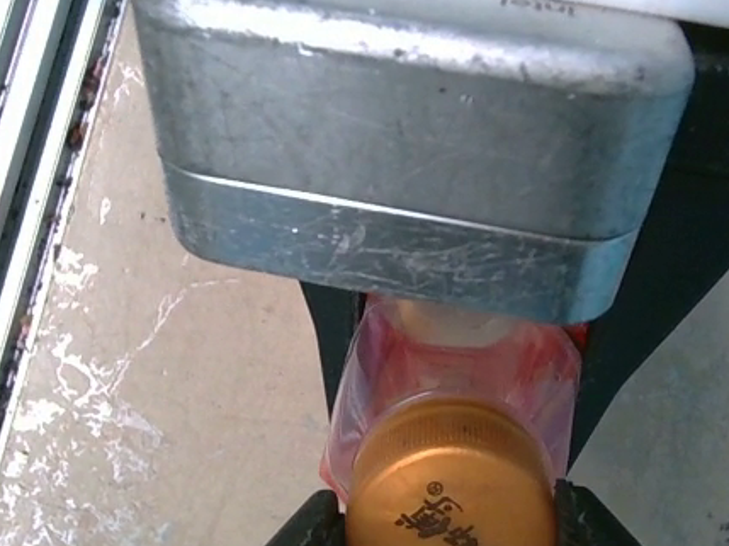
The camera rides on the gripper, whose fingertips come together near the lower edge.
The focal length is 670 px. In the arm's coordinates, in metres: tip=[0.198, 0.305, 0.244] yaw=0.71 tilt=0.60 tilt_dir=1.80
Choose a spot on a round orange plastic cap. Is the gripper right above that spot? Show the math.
Round orange plastic cap: pixel (452, 534)
Going straight down, the gripper lands at: (450, 522)
Offset right in the image ~ -0.001 m
Offset up in the image ~ 0.000 m
Image right, in the arm's axes = (cos(yaw), sin(yaw)) = (cos(0.71), sin(0.71)) = (0.758, 0.652)
Image up, in the arm's axes = (-sin(yaw), cos(yaw)) = (-0.652, 0.758)
Move = offset right * image right + offset up * image up = -0.001 * (0.758, 0.652) + 0.000 * (-0.652, 0.758) = (-0.001, -0.001) m
Target = tip + move = (0.198, 0.305) + (-0.001, -0.001) = (0.197, 0.304) m
Length of the move = sqrt((-0.001)**2 + (-0.001)**2) = 0.001 m
Lined up (within 0.02 m)? 0.001 < 0.02, so yes
